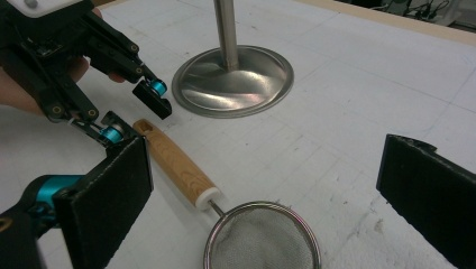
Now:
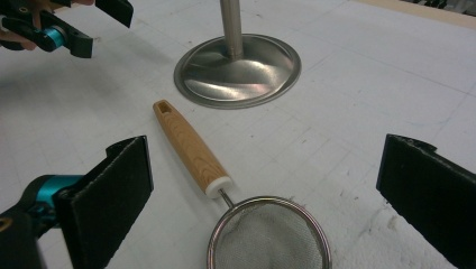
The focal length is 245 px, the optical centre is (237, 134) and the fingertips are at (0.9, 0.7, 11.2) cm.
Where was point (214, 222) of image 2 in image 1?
[206, 231]
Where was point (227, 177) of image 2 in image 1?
[215, 188]
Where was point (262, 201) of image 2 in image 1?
[255, 206]
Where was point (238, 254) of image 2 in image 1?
[231, 260]
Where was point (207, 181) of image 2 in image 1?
[196, 193]
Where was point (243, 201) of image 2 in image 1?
[236, 207]
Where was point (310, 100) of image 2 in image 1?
[302, 109]
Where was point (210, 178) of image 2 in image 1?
[199, 190]
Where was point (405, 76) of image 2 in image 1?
[393, 86]
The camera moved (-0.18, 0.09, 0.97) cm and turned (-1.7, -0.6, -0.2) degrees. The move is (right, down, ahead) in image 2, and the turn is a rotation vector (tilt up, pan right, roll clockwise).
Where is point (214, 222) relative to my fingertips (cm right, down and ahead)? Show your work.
Same point in image 1: (206, 231)
Lens distortion: small
With the camera's turn undone = (206, 231) rotated by (1.7, 0.6, 0.2) degrees = (209, 222)
Shift in x = 209 - 214 = -5 px, too small to triangulate
Depth by eye ≈ 16.8 cm
Right of the camera = (x - centre x) · depth / focal length = (214 - 237) · 16.8 / 245 = -1.6 cm
Down from the camera = (y - centre y) · depth / focal length = (222 - 134) · 16.8 / 245 = 6.0 cm
From the fingertips = (right, down, depth) - fingertips = (-1.6, 6.0, 16.8) - (0.9, 0.7, 11.2) = (-2.5, 5.3, 5.6) cm
Between the fingers? no
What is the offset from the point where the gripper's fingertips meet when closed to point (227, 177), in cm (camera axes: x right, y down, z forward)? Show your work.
Same point in image 1: (215, 188)
Lens distortion: small
With the camera's turn undone = (215, 188) rotated by (1.7, 0.6, 0.2) degrees = (218, 180)
Shift in x = 218 - 227 = -9 px, too small to triangulate
Depth by eye ≈ 16.9 cm
Right of the camera = (x - centre x) · depth / focal length = (227 - 237) · 16.9 / 245 = -0.7 cm
Down from the camera = (y - centre y) · depth / focal length = (177 - 134) · 16.9 / 245 = 3.0 cm
From the fingertips = (right, down, depth) - fingertips = (-0.7, 3.0, 16.9) - (0.9, 0.7, 11.2) = (-1.6, 2.3, 5.7) cm
Between the fingers? no
